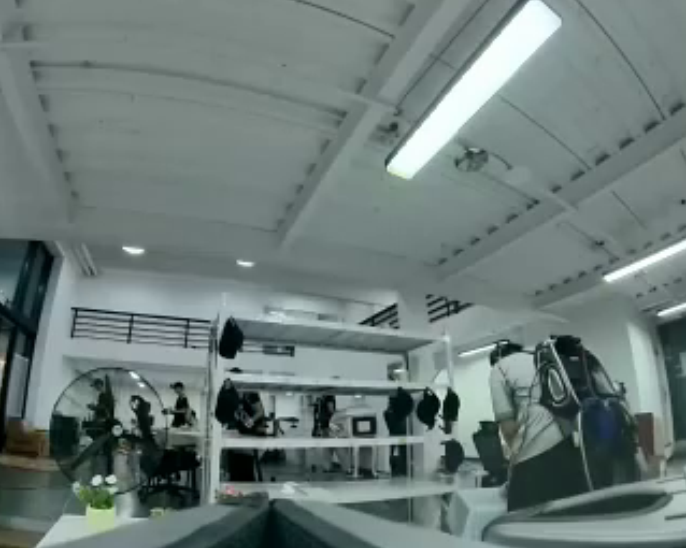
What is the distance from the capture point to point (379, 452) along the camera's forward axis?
185.00 inches

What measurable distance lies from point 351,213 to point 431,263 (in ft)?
4.535

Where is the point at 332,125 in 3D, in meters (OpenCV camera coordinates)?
(-0.044, -0.949, 2.079)

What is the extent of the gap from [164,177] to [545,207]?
317.2 centimetres

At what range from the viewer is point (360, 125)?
74.06 inches

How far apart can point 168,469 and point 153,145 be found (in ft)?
9.585

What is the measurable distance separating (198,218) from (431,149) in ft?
6.490

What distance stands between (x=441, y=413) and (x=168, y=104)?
9.568 ft

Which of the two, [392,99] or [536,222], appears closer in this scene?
[392,99]

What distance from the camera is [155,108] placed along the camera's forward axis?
67.54 inches

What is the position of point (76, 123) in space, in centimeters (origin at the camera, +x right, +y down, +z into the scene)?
(-161.3, -107.2, 161.9)

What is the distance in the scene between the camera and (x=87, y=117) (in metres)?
1.609

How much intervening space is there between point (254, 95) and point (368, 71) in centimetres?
64.4

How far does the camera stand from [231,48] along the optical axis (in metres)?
1.512

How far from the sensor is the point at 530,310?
4759mm

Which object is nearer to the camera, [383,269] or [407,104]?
[407,104]

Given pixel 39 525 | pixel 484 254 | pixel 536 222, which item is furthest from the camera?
pixel 484 254

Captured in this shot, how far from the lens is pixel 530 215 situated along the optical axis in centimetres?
297.8

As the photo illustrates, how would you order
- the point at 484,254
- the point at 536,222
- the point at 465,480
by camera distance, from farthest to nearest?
the point at 484,254 → the point at 536,222 → the point at 465,480

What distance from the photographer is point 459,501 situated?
5.594ft

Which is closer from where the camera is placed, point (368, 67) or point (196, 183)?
point (368, 67)

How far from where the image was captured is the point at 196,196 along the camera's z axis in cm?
250.7

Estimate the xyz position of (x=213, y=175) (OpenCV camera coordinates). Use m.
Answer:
(-0.936, -0.778, 2.336)
